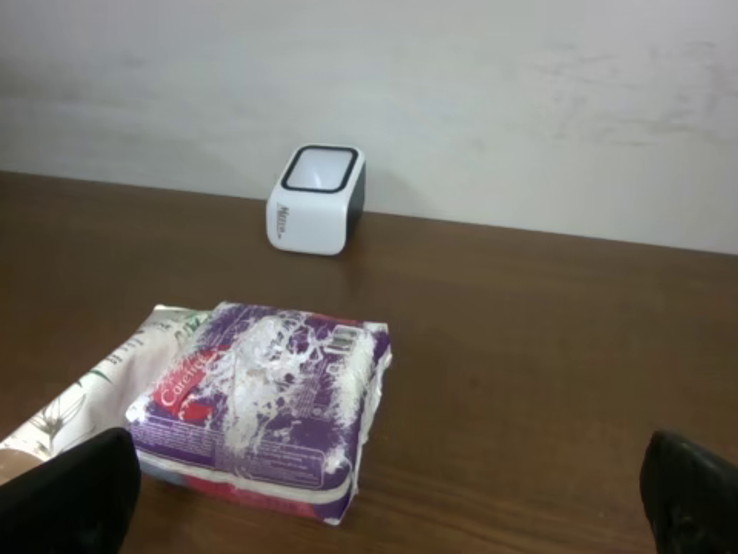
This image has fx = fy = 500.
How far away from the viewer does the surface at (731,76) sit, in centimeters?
Estimated at 47.0 centimeters.

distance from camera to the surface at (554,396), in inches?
About 14.0 inches.

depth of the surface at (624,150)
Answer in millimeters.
The camera is 530 millimeters from the surface at (624,150).

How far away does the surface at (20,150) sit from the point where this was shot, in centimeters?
78.0 centimeters.

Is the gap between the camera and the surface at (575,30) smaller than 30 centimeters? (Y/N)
N

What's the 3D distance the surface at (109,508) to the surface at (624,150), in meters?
The distance is about 0.576 meters.

